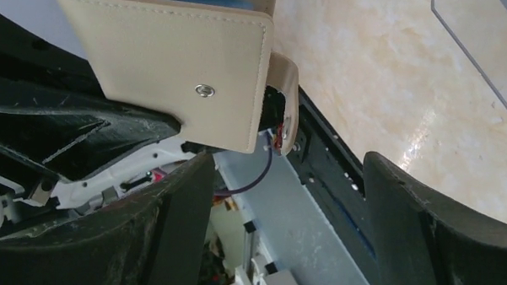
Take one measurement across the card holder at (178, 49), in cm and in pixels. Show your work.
Real span ~ 8.9 cm
Opposite edges: (84, 48), (295, 67)
Span in the image = sqrt((295 - 84)**2 + (67 - 48)**2) = 212 px
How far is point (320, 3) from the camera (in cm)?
40.3
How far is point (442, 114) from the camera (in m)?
0.30
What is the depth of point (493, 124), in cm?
26.0
